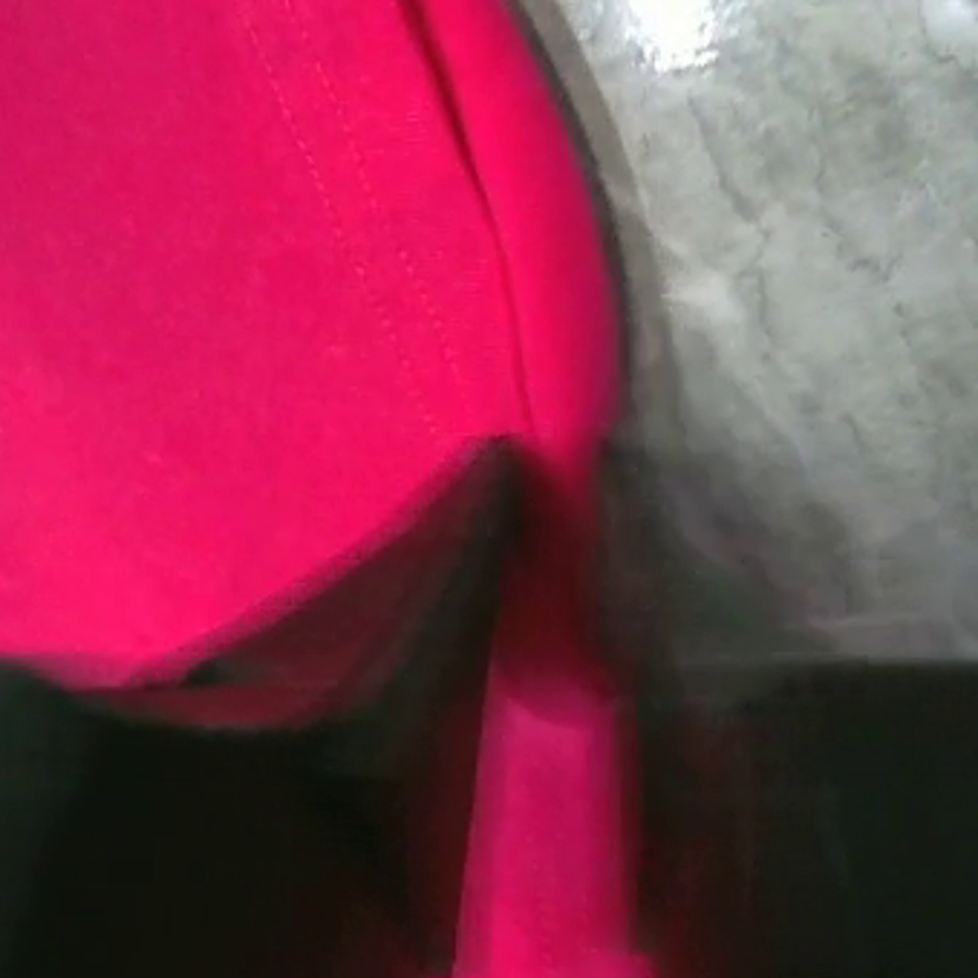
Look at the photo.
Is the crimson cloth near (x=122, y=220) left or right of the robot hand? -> left
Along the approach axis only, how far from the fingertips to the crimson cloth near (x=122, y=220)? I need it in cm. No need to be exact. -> 4cm
